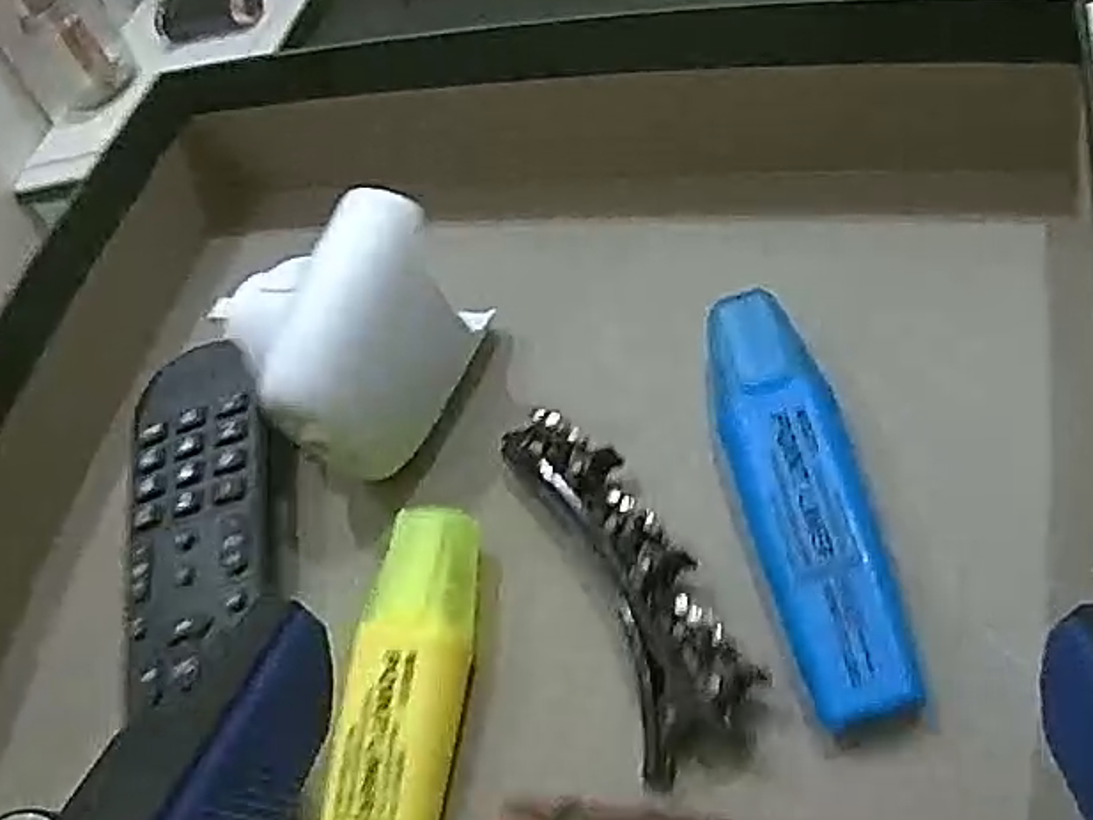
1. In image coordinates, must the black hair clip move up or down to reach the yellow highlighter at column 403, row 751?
down
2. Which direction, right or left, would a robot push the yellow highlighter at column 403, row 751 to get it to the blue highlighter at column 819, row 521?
right
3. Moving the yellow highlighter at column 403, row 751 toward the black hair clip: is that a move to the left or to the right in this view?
right
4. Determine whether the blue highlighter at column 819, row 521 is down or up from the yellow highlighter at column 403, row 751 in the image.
up
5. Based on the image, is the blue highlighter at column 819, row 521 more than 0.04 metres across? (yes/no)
No.
